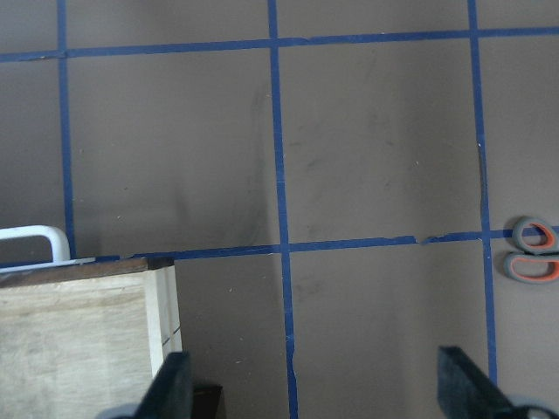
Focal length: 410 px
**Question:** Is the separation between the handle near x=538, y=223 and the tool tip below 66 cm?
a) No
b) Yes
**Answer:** b

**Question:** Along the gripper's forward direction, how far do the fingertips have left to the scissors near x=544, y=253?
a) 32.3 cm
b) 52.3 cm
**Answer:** a

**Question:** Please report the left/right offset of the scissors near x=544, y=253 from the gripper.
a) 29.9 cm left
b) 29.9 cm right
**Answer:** b

